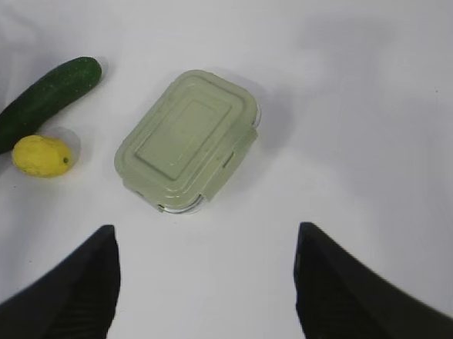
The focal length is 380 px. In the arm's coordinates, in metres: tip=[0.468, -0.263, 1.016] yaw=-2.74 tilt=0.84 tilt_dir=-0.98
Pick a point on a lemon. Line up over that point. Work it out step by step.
Lemon: at (39, 155)
Going straight down, the gripper lands at: (254, 300)
Offset right in the image: about -0.220 m
Offset up in the image: about 0.153 m
Image right, in the arm's axes = (cos(yaw), sin(yaw)) = (cos(-2.74), sin(-2.74)) = (-0.920, -0.391)
Image up, in the arm's axes = (-sin(yaw), cos(yaw)) = (0.391, -0.920)
Move = offset right * image right + offset up * image up = -0.220 * (-0.920, -0.391) + 0.153 * (0.391, -0.920) = (0.262, -0.055) m
Target = tip + move = (0.468, -0.263) + (0.262, -0.055) = (0.730, -0.318) m
Distance to move = sqrt(0.262^2 + (-0.055)^2) = 0.268 m
Lined up before the move (within 0.02 m)? 0.268 >= 0.02, so no
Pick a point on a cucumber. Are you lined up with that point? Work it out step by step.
Cucumber: at (75, 77)
Going straight down, the gripper lands at: (254, 300)
Offset right in the image: about -0.199 m
Offset up in the image: about 0.261 m
Image right, in the arm's axes = (cos(yaw), sin(yaw)) = (cos(-2.74), sin(-2.74)) = (-0.920, -0.391)
Image up, in the arm's axes = (-sin(yaw), cos(yaw)) = (0.391, -0.920)
Move = offset right * image right + offset up * image up = -0.199 * (-0.920, -0.391) + 0.261 * (0.391, -0.920) = (0.285, -0.162) m
Target = tip + move = (0.468, -0.263) + (0.285, -0.162) = (0.753, -0.425) m
Distance to move = sqrt(0.285^2 + (-0.162)^2) = 0.328 m
Lined up (within 0.02 m)? 0.328 >= 0.02, so no
